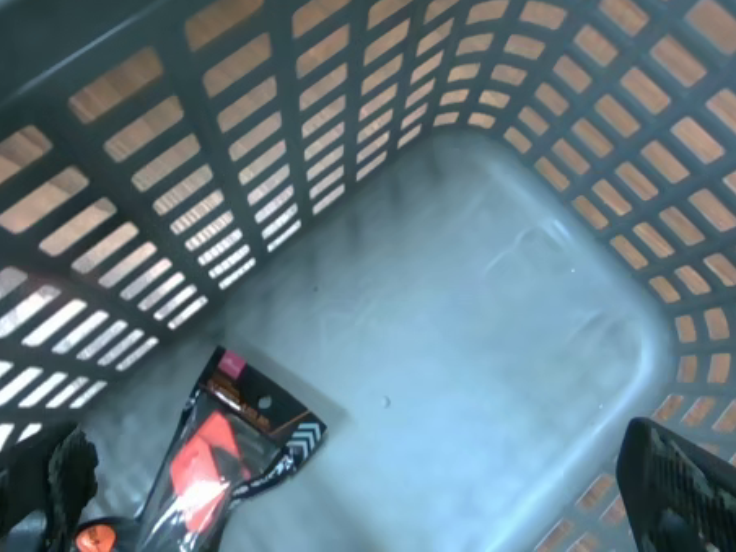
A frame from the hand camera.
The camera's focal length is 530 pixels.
Along its own axes, the gripper should go toward the grey basket at x=129, y=106 by 6.3 cm left and 4.6 cm up.
